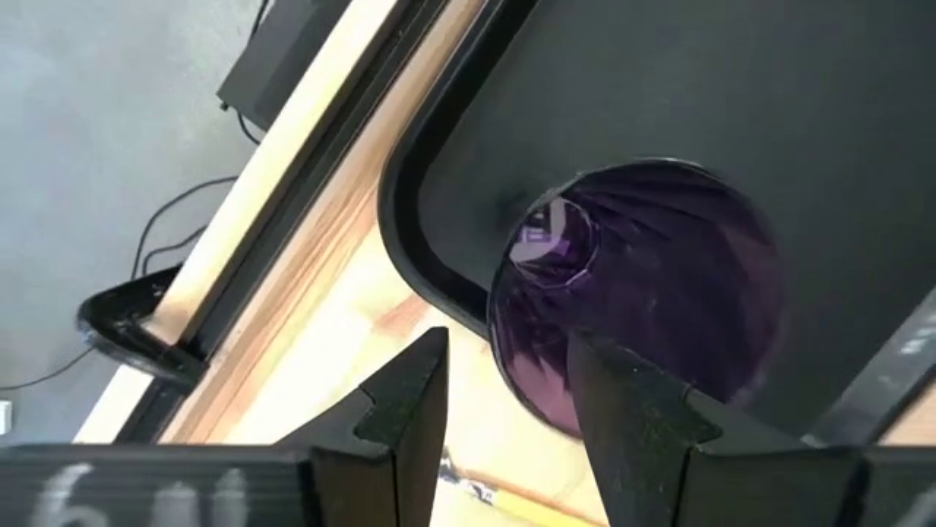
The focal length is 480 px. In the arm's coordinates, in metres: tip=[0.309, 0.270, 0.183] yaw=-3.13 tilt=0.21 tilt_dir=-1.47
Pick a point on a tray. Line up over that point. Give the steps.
Tray: at (775, 92)
Where the gripper would land: (494, 254)
Error right in the picture ~ 0.169 m
Error up in the picture ~ 0.098 m
Picture right, in the arm's axes = (cos(yaw), sin(yaw)) = (cos(-3.13), sin(-3.13)) = (-1.000, -0.012)
Picture up, in the arm's axes = (-sin(yaw), cos(yaw)) = (0.012, -1.000)
Move = error right * picture right + error up * picture up = 0.169 * (-1.000, -0.012) + 0.098 * (0.012, -1.000) = (-0.168, -0.100) m
Target = tip + move = (0.309, 0.270) + (-0.168, -0.100) = (0.141, 0.170) m
Distance to move = sqrt((-0.168)**2 + (-0.100)**2) = 0.196 m
Lined up before the move (within 0.02 m)? 0.196 >= 0.02, so no
